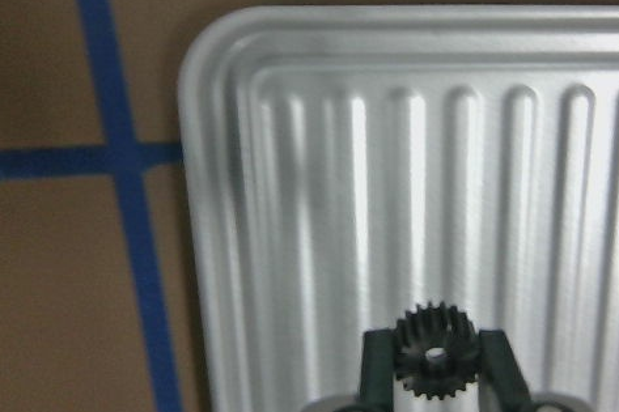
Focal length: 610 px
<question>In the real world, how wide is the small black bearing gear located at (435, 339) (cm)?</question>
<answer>2.0 centimeters.</answer>
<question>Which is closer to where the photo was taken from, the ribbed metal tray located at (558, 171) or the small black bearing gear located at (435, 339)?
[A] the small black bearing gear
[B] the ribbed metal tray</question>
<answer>[A] the small black bearing gear</answer>
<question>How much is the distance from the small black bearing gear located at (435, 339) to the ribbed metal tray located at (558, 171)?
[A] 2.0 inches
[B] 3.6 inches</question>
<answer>[B] 3.6 inches</answer>
